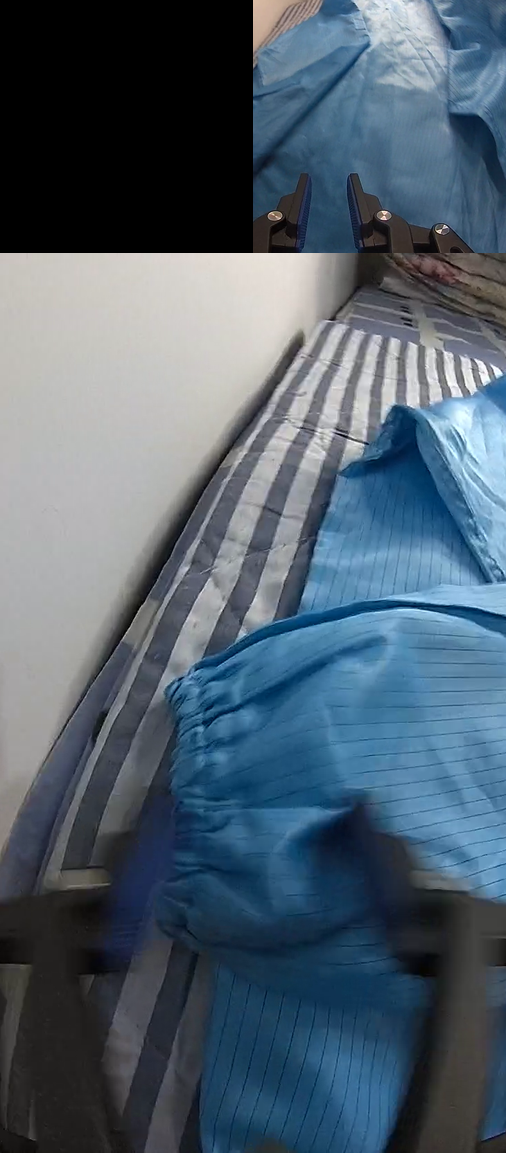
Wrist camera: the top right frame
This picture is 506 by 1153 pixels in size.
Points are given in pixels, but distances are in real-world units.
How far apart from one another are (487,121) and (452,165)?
0.205ft

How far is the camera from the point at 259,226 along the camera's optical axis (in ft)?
0.19

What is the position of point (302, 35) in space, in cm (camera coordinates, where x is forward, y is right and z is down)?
(39.9, -17.2, -21.9)

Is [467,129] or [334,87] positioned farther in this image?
[334,87]

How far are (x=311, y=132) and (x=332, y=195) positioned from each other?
9.9 centimetres

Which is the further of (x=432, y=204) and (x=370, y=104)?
(x=370, y=104)

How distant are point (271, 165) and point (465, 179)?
26.5 centimetres

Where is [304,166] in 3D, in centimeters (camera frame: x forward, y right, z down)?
(24.5, -10.0, 5.5)

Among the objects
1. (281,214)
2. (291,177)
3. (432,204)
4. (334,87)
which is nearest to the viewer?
(281,214)

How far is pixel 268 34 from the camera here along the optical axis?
1.603 feet

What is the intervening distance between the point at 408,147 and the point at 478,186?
95 millimetres

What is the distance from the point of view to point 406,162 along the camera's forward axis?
0.22 metres

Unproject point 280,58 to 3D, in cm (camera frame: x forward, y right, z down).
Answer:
(36.9, -21.0, -15.2)

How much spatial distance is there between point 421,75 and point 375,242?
0.24 metres

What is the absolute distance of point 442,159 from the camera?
212 millimetres

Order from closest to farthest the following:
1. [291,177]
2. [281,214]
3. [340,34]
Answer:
[281,214] → [291,177] → [340,34]

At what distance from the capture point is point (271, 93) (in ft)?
1.07

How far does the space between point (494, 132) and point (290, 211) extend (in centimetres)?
18.5

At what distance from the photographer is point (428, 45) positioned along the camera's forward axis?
30.0cm

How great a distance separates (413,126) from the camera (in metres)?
0.24

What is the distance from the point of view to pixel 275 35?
469 millimetres

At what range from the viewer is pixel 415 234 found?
2.92 inches

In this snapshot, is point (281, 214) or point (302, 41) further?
point (302, 41)
